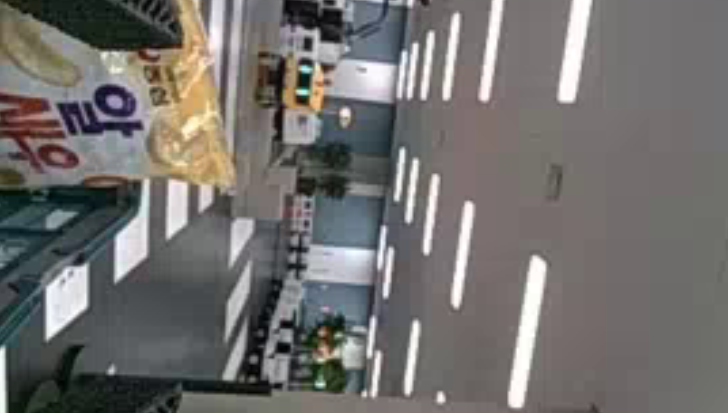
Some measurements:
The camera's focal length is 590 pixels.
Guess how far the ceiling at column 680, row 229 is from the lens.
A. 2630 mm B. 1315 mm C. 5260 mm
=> A.
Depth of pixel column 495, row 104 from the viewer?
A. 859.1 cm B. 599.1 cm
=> B.
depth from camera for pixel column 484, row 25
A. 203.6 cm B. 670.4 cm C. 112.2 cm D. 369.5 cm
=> B.
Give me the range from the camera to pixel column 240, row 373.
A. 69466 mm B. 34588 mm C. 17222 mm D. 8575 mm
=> D.
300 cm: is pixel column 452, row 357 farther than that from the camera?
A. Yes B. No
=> A.
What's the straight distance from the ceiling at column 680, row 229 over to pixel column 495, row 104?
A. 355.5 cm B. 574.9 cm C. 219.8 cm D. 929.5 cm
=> A.
